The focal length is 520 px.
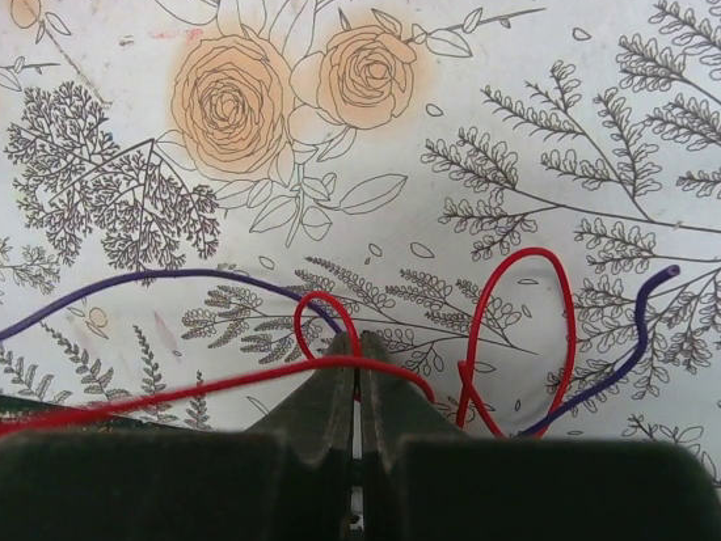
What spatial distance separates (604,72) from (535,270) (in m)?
0.05

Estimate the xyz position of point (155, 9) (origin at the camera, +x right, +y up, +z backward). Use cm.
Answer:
(-5.9, 7.6, -15.0)

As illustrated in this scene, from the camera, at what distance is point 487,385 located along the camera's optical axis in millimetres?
144

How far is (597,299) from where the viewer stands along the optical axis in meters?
0.13

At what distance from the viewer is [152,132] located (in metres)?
0.16

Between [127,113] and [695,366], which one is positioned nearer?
[695,366]

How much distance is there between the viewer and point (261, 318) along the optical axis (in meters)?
0.16

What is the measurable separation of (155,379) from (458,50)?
0.471 feet

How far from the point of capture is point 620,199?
0.407 feet

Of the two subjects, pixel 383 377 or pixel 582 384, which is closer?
pixel 383 377

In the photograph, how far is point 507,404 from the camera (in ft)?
0.47

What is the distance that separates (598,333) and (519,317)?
0.066 ft

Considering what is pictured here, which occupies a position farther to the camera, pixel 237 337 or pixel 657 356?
pixel 237 337

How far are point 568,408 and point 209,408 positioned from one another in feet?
0.38

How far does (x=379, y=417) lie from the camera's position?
85 mm

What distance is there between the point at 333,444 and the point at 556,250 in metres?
0.09

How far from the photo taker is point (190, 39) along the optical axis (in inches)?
5.85

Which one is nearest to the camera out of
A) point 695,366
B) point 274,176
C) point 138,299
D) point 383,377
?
point 383,377

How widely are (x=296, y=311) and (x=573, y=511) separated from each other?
0.424ft

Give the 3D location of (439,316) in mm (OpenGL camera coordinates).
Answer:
(22, -13, -144)

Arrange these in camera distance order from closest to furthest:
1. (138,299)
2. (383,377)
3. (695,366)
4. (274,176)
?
(383,377) < (695,366) < (274,176) < (138,299)

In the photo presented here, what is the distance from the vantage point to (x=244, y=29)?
0.470 feet

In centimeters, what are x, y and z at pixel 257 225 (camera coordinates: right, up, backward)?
(-3.1, 1.3, -15.5)
